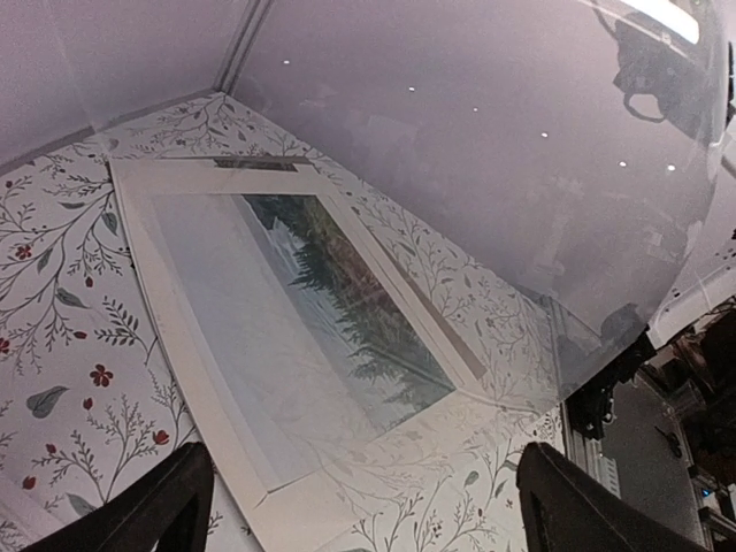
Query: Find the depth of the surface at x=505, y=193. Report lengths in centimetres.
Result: 61.5 centimetres
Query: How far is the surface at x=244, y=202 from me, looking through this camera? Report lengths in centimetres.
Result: 43.1 centimetres
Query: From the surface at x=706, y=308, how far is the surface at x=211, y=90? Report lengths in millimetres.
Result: 837 millimetres
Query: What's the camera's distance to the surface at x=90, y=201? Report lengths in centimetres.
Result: 31.0 centimetres
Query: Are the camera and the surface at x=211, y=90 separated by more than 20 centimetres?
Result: Yes
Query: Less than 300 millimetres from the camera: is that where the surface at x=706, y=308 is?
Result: No
